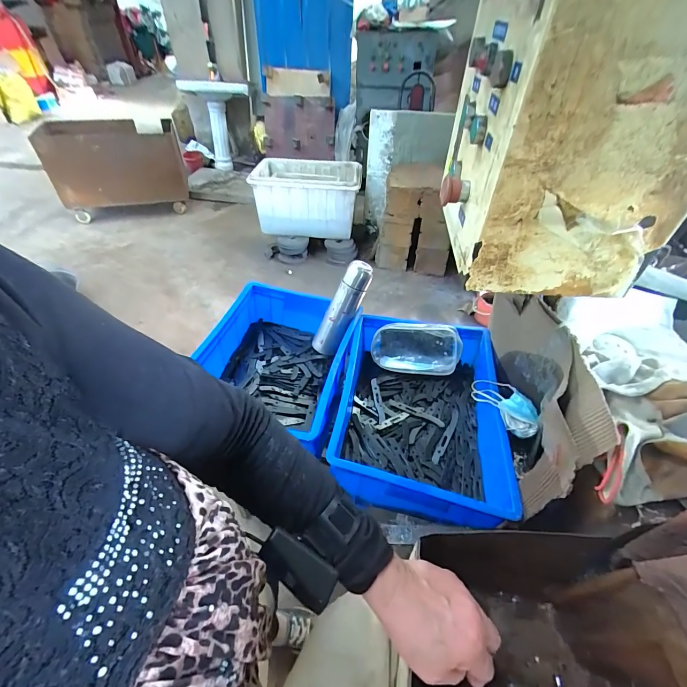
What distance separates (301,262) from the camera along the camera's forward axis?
7.548 ft

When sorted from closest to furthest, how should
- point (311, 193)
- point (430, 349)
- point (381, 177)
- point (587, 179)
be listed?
1. point (587, 179)
2. point (430, 349)
3. point (311, 193)
4. point (381, 177)

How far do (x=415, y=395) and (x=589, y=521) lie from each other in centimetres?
37.5

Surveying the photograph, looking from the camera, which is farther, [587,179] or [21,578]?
[587,179]

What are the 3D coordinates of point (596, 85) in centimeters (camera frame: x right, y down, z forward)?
(21.0, -21.4, 28.3)

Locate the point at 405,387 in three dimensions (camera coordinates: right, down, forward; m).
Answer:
(0.140, 0.100, 0.773)

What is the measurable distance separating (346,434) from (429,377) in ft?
0.789

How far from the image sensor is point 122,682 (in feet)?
0.484

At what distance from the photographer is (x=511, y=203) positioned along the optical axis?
0.357 metres

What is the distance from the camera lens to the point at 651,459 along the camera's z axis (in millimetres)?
391

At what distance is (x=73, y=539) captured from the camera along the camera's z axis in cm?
15.0

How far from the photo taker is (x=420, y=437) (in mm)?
689

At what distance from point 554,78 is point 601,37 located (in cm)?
3.5

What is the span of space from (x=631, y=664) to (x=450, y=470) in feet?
1.037

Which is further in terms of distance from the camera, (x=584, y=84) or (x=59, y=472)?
(x=584, y=84)

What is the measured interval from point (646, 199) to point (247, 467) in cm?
46.5

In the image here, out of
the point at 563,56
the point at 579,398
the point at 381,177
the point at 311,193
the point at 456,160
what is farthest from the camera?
the point at 381,177

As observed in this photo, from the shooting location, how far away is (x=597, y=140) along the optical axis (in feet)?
1.020

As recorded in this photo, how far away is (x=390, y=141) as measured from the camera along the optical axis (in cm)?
199.4

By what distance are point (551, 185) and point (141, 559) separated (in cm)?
44.3

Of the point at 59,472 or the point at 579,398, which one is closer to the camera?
the point at 59,472

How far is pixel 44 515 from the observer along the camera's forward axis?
14.5cm

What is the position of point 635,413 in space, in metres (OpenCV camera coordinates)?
(0.370, 0.088, 0.431)
